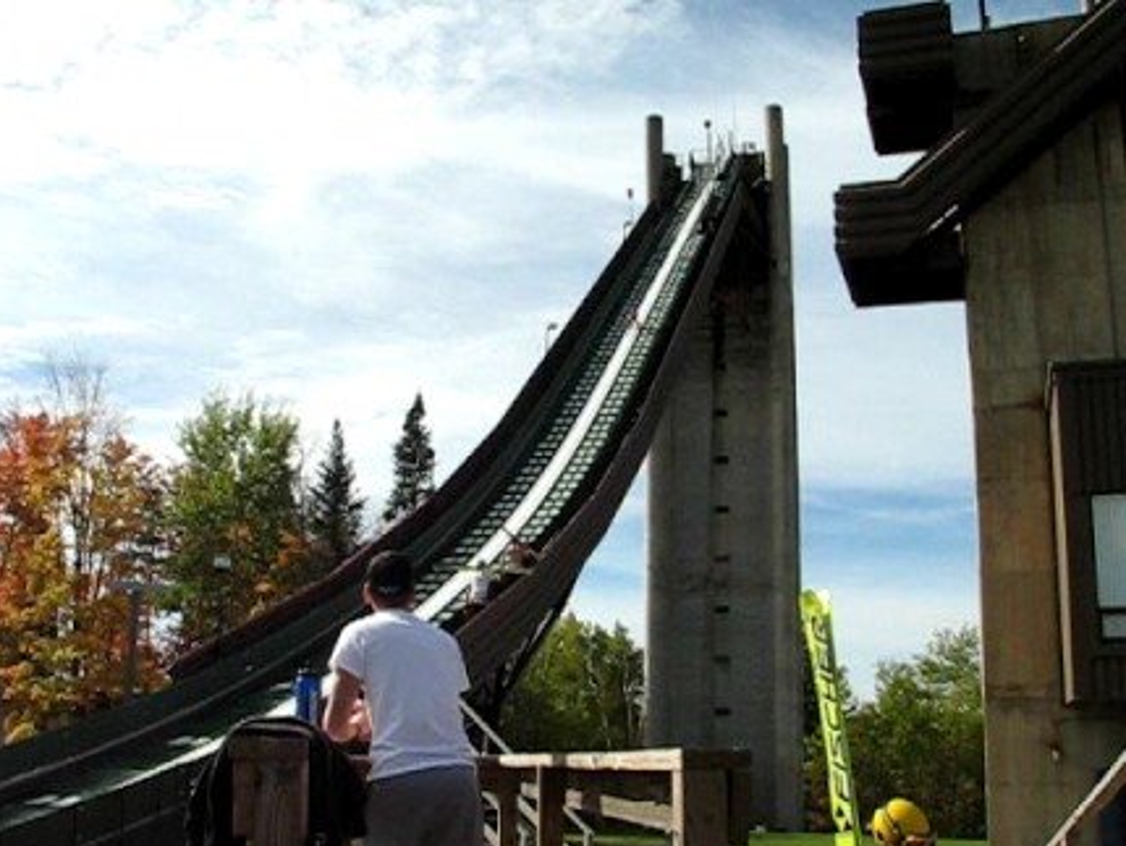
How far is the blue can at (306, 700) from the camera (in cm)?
560.5
